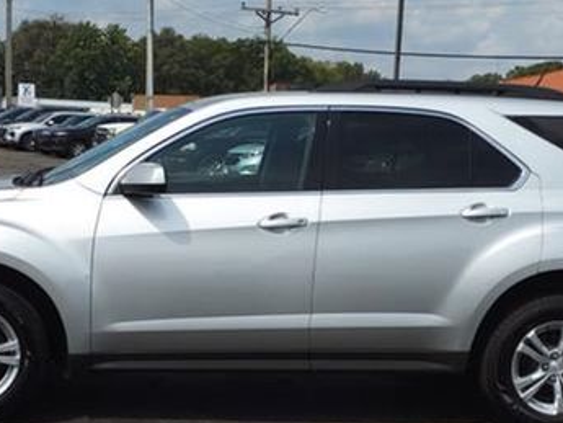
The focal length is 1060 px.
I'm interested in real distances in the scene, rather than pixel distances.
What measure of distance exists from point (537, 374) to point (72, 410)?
2.59m

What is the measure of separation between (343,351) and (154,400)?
1.26 meters

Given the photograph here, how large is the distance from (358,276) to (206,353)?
90 centimetres

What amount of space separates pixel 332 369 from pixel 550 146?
67.8 inches

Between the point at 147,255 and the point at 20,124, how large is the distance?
133 feet

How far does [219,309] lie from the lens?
18.2ft

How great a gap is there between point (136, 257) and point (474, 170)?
6.19 feet

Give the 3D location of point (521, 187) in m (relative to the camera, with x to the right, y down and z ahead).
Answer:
(1.30, -0.13, 5.84)

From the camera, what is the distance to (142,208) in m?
5.53

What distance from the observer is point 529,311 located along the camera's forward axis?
5.78 m

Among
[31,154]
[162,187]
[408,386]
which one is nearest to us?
[162,187]

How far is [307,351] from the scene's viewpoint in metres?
5.63

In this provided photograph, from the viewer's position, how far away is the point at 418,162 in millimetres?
5848

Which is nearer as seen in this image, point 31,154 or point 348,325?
point 348,325

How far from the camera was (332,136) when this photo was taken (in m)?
5.78

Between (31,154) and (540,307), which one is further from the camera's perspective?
(31,154)

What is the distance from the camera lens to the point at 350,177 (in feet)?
18.9

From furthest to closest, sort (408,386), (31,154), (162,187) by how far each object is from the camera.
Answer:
(31,154)
(408,386)
(162,187)

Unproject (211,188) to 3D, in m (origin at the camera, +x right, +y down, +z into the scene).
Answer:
(-0.37, -0.12, 5.65)

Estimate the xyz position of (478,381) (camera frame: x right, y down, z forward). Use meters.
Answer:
(1.08, 0.93, 5.84)

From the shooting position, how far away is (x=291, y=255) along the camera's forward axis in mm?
5562

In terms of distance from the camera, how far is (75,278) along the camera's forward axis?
544 centimetres
